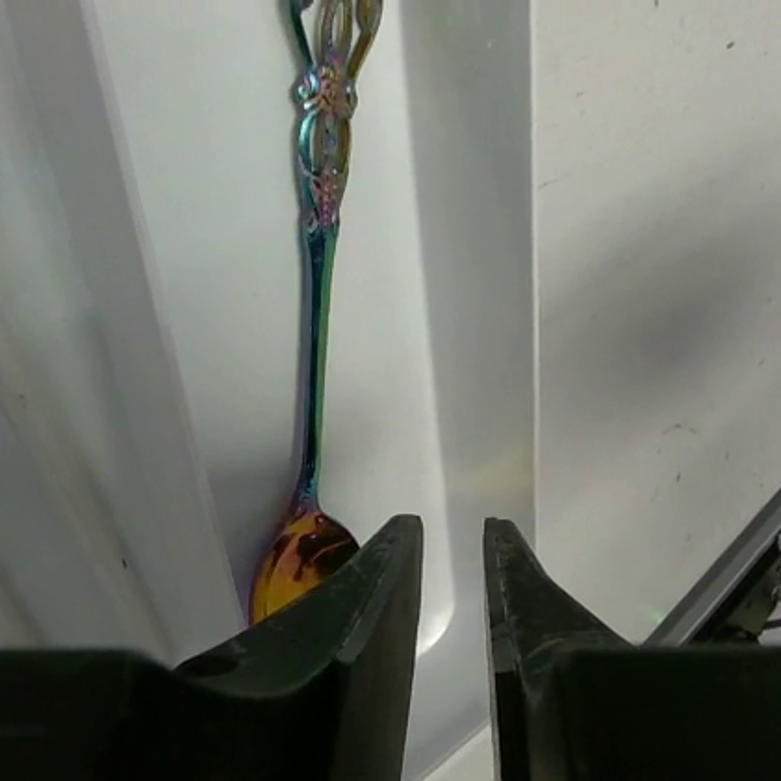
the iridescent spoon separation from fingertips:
6.5 cm
